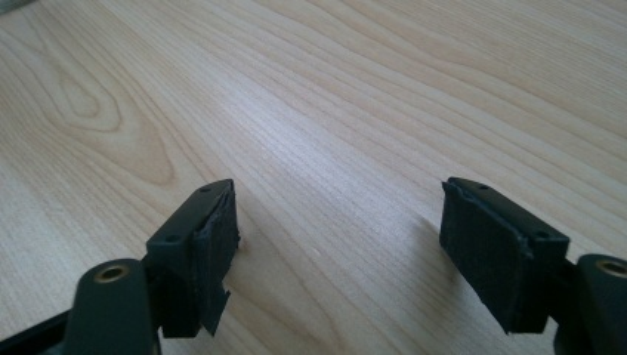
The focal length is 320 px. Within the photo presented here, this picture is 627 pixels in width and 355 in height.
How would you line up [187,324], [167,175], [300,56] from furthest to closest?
[300,56]
[167,175]
[187,324]

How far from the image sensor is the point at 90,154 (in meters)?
0.12

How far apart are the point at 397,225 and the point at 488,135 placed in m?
0.06

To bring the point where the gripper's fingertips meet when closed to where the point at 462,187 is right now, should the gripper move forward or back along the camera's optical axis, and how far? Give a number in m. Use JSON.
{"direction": "back", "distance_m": 0.028}

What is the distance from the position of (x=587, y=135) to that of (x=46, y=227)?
205mm

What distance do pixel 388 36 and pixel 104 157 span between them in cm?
13.8

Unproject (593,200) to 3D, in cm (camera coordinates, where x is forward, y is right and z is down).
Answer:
(11.4, 10.1, 0.8)

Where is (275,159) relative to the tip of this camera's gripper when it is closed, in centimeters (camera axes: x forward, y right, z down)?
(0.8, -2.3, -1.6)

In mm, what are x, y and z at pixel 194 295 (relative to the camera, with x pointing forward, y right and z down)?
(63, -23, 23)

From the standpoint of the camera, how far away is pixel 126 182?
0.12 m

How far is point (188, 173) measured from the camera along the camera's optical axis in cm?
11.7

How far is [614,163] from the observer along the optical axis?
0.402 feet

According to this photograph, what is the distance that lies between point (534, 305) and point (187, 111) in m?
0.13

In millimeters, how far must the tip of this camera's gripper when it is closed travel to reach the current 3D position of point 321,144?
25

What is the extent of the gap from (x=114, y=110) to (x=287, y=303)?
0.11m

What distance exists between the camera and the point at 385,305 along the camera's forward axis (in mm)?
94

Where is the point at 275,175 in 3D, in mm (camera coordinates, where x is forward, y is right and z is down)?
(117, -13, -1)

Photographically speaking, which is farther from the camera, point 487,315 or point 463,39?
point 463,39

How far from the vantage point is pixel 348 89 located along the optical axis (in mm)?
140

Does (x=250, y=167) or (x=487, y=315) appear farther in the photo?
(x=250, y=167)

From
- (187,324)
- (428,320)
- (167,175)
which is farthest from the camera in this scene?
(167,175)

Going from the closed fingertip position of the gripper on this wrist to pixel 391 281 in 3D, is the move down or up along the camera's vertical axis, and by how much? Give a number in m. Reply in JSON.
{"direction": "down", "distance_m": 0.023}

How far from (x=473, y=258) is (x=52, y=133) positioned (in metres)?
0.15

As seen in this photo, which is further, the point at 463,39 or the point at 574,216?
the point at 463,39

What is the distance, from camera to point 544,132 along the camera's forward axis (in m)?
0.13

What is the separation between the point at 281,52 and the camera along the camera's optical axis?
0.15m

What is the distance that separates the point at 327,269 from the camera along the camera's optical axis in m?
0.10
